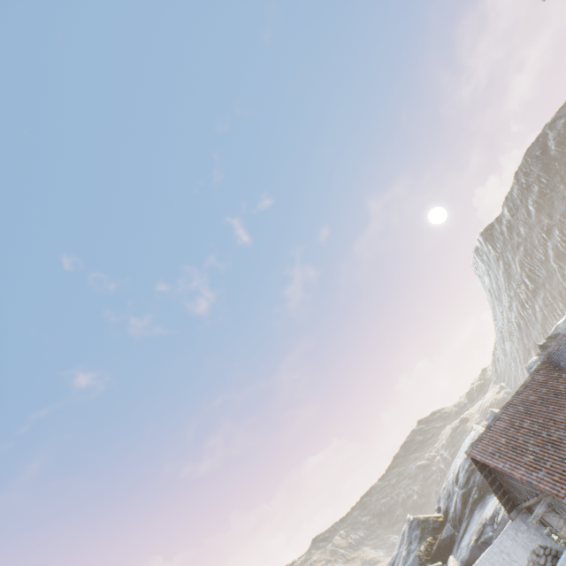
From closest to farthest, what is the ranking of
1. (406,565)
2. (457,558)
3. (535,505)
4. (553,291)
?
1. (535,505)
2. (457,558)
3. (406,565)
4. (553,291)

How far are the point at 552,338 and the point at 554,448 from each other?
22976 millimetres

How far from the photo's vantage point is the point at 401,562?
2583 cm

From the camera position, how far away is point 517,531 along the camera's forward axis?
14836mm

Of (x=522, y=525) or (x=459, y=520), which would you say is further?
(x=459, y=520)

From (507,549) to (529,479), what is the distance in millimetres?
6051

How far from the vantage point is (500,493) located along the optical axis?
49.1 feet

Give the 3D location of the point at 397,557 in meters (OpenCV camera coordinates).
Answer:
(11.52, 27.62, 28.47)

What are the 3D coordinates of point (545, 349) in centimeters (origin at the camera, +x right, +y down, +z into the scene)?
(2743, 699, 2961)

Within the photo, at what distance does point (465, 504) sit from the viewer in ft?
85.7

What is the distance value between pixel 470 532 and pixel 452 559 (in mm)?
2494

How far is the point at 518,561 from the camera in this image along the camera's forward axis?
1423cm

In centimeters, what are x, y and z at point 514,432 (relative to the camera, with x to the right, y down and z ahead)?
(1172, 755, 1434)

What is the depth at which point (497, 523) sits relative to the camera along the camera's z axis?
63.3ft

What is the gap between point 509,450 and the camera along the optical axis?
44.8ft

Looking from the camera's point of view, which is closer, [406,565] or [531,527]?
[531,527]

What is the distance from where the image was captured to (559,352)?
15.8 metres

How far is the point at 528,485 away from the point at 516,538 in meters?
4.19

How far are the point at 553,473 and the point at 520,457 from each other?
1395 mm

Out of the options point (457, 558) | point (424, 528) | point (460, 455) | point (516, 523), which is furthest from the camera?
point (460, 455)

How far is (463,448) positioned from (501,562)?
19756mm

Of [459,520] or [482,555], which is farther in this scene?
[459,520]

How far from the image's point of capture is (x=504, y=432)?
1461 centimetres
